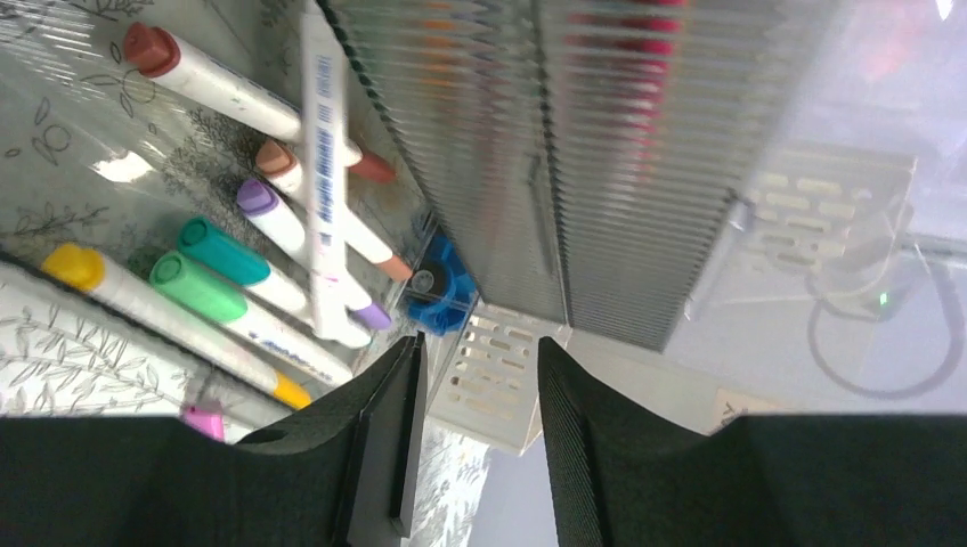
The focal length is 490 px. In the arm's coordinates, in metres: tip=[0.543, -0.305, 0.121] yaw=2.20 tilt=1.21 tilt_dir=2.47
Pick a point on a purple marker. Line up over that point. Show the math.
Purple marker: pixel (267, 211)
Spot straight below the gripper: (271, 283)
Error right in the image ~ 0.007 m
Error up in the image ~ 0.026 m
Image right, in the arm's axes = (cos(yaw), sin(yaw)) = (cos(2.20), sin(2.20)) = (-0.589, 0.808)
Image up, in the arm's axes = (-sin(yaw), cos(yaw)) = (-0.808, -0.589)
Move = error right * image right + error up * image up = 0.007 * (-0.589, 0.808) + 0.026 * (-0.808, -0.589) = (-0.025, -0.010) m
Goal = tip + move = (0.543, -0.305) + (-0.025, -0.010) = (0.518, -0.315) m
Distance to move = sqrt((-0.025)**2 + (-0.010)**2) = 0.027 m
Lined up before moving (within 0.02 m)? 0.027 >= 0.02, so no
